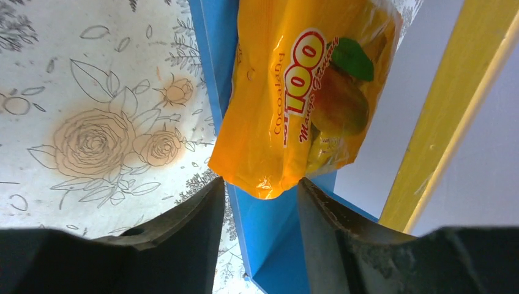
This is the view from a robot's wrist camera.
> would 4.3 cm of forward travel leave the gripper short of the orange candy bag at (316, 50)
Yes.
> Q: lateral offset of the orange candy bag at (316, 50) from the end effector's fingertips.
Right by 3.1 cm.
